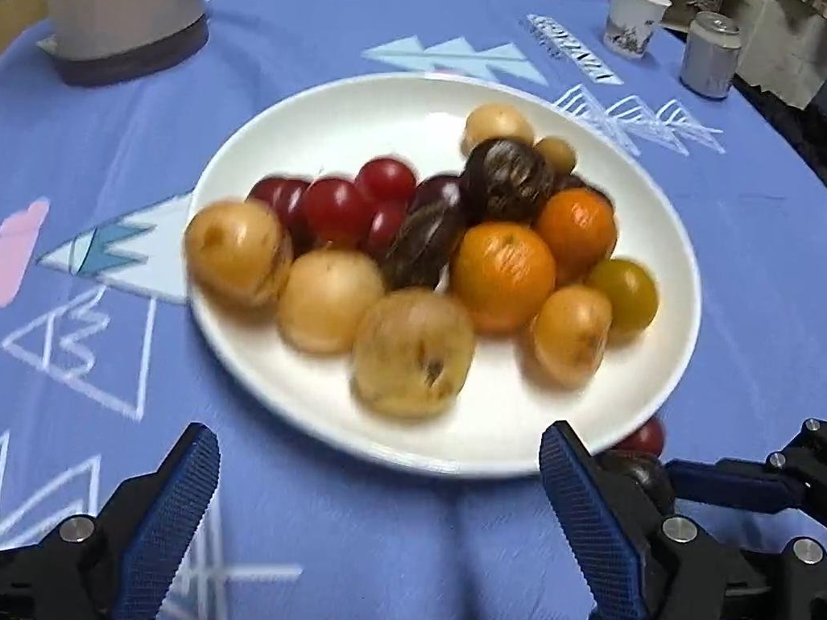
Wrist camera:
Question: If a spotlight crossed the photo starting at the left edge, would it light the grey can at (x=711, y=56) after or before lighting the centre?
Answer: after

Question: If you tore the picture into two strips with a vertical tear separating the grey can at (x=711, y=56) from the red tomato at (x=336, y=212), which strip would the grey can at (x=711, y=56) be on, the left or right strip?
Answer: right

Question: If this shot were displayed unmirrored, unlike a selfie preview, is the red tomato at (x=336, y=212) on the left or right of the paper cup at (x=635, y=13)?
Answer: left

